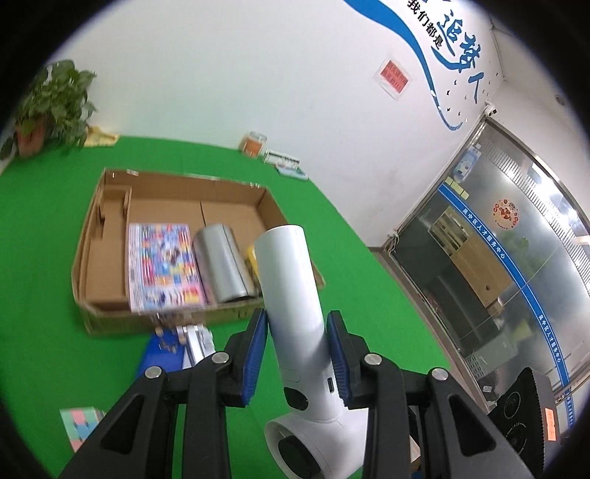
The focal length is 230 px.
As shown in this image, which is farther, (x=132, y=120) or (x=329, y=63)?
(x=329, y=63)

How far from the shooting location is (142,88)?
522 millimetres

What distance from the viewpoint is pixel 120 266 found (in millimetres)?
275

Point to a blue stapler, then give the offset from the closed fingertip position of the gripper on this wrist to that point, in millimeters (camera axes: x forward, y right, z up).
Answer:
(162, 354), offset (122, -183, -104)

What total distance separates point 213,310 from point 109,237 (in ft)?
0.788

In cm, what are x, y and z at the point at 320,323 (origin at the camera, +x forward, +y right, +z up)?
(10.7, 1.2, -3.4)

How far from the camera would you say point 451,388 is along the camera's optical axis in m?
0.051

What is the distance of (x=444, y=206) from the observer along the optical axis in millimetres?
2085

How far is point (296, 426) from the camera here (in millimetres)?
95

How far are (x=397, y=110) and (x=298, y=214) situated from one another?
107.2 cm

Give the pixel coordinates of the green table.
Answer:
[44,258]

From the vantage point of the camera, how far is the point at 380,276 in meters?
0.754

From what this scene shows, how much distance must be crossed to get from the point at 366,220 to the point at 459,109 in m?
1.424

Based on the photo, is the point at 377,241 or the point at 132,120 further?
the point at 377,241

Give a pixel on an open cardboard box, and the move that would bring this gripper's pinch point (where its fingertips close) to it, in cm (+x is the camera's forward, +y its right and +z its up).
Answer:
[111, 221], offset (19.4, -35.2, 9.7)

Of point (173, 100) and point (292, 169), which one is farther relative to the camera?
point (292, 169)

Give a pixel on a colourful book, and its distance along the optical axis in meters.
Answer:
(162,265), 0.336 meters

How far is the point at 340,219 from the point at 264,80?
0.690 meters

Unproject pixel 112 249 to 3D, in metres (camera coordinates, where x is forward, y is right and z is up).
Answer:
(0.284, -0.302, 0.007)

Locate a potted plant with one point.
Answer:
(52, 107)

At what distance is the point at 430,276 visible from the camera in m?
2.273

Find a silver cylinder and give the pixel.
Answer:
(221, 265)

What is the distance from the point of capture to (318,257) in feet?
2.141
